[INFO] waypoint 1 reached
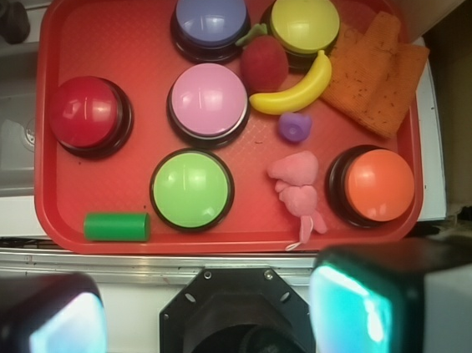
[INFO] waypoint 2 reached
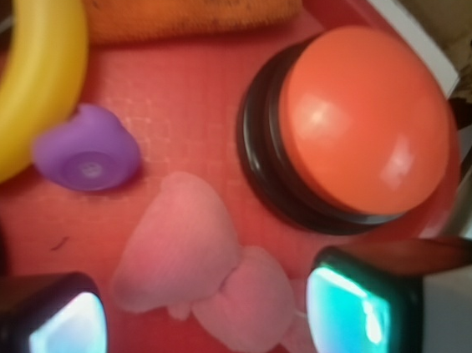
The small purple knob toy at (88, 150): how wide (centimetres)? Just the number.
3.0
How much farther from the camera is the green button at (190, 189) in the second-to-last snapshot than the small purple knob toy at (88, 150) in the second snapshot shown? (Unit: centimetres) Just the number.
17.3
